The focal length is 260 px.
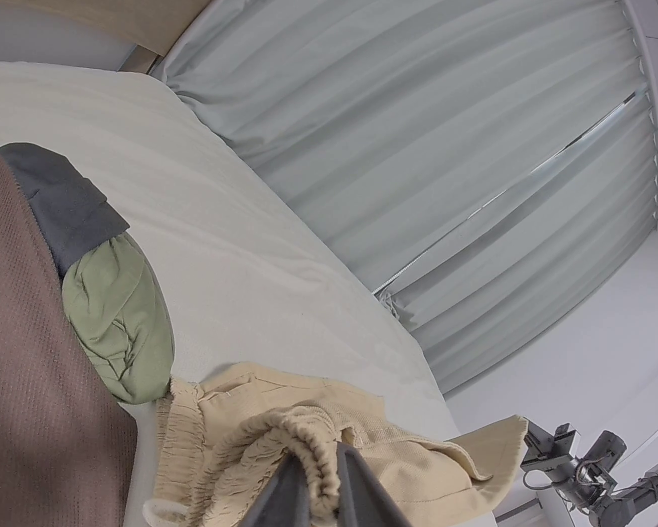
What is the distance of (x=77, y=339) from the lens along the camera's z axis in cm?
12.0

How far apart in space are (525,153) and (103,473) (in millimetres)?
1669

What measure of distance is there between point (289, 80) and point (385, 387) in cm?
108.9

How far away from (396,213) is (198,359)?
1.13m

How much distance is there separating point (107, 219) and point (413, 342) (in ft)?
5.13

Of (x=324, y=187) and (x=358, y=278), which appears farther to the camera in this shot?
(x=358, y=278)

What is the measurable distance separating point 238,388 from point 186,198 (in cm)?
35.2

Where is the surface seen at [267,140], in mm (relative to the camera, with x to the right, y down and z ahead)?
(-235, -488, 978)

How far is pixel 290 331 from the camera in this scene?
16.33 inches

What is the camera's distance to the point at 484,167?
1.13 metres

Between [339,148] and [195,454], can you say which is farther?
[339,148]

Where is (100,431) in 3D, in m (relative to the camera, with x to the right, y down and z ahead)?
(-0.139, 0.095, 0.101)

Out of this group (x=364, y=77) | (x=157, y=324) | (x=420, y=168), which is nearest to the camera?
(x=157, y=324)

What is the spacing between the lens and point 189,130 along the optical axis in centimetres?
69.3

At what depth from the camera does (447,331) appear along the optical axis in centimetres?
163.0

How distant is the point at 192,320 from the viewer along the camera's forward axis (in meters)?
0.26

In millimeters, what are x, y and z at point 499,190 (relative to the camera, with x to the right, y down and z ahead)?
(859, -394, 1192)

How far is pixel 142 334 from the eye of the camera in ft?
0.54

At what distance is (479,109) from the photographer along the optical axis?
99.8cm

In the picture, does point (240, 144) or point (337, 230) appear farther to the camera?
point (337, 230)

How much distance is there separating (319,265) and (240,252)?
430mm

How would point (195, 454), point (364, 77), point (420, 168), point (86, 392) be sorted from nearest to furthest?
point (86, 392) < point (195, 454) < point (364, 77) < point (420, 168)

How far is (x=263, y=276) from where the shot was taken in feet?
1.52
